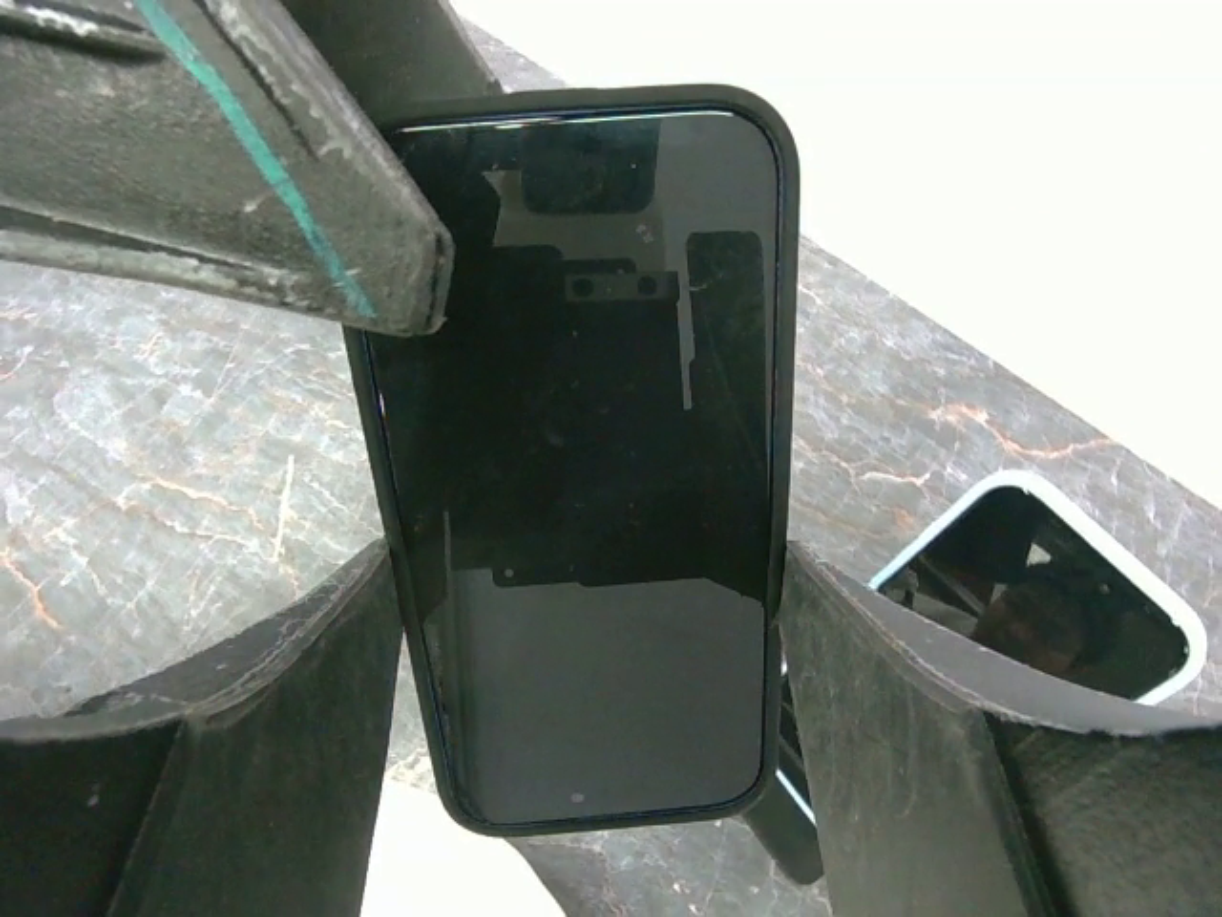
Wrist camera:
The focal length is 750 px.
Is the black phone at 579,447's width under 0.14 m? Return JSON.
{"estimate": true}
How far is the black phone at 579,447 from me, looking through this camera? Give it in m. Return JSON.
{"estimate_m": 0.130}
